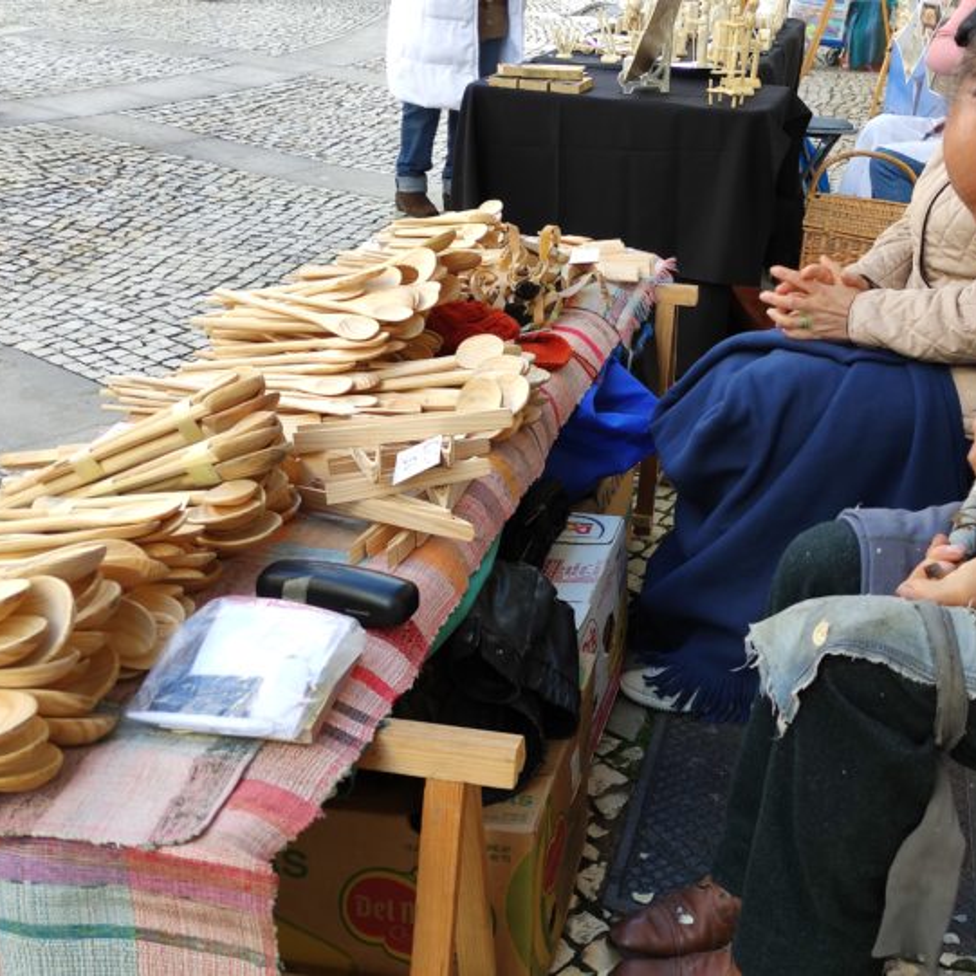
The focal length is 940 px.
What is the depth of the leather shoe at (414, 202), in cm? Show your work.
Edges: (395, 206), (438, 208)
Actual size across the line of sight ≈ 19.9 cm
Apparent size = √((438 - 395)² + (208 - 206)²) = 43 px
Distance from the camera = focal length × actual size / apparent size = 940 × 19.9 / 43 = 435.0 cm
